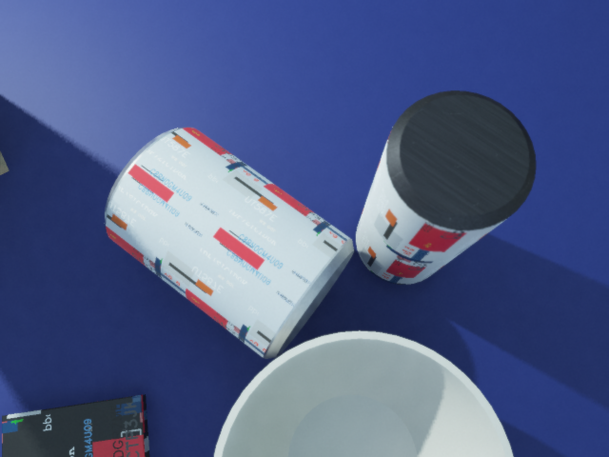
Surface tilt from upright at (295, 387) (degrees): 34
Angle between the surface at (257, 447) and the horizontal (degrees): 57
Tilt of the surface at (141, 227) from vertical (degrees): 52
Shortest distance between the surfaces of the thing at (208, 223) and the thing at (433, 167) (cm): 0.6
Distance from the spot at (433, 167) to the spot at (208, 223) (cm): 10.7
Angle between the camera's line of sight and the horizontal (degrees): 75
